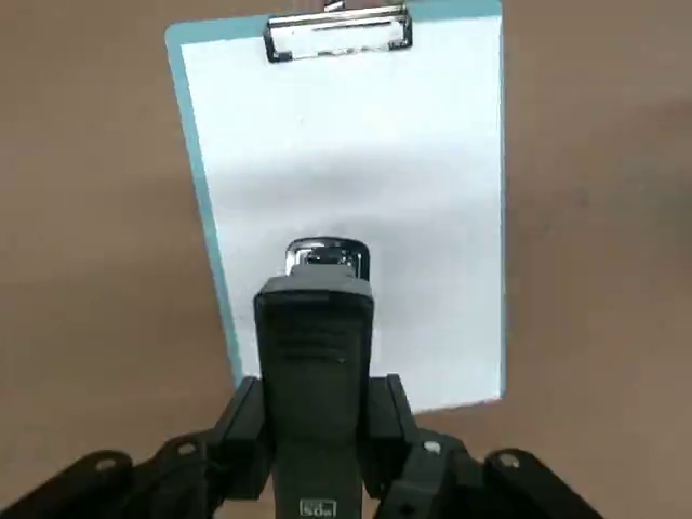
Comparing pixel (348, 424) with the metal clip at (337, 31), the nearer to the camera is pixel (348, 424).
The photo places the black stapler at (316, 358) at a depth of 11 cm.
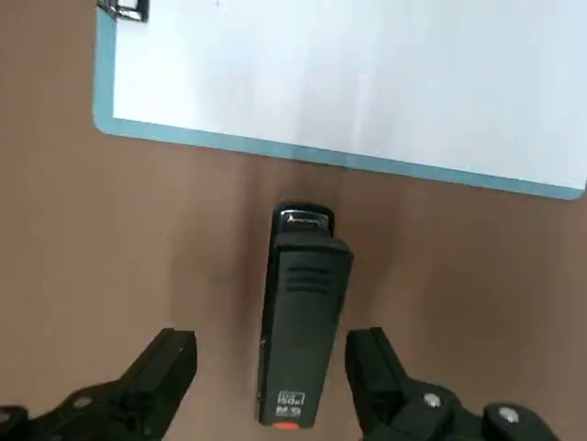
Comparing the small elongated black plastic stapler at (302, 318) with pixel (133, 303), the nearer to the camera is the small elongated black plastic stapler at (302, 318).
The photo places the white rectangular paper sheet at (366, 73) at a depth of 21 cm.
